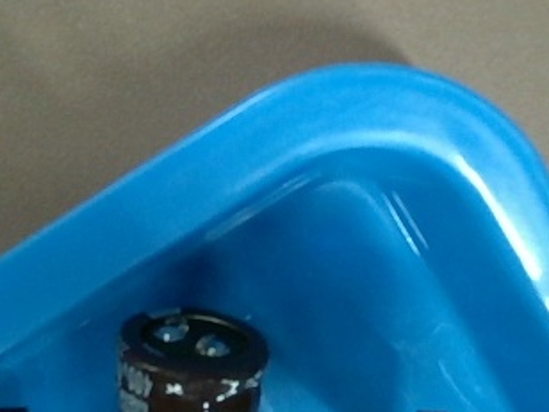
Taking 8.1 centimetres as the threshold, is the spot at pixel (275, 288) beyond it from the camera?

Yep.

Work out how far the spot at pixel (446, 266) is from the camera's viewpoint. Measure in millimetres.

146 millimetres, roughly.

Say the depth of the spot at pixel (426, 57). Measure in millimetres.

I'd estimate 142 millimetres.

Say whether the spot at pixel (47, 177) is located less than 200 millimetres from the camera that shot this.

Yep.

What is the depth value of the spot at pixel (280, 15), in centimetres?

13.7 centimetres or so.

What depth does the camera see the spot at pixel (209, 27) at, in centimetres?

Maybe 13.7 centimetres.

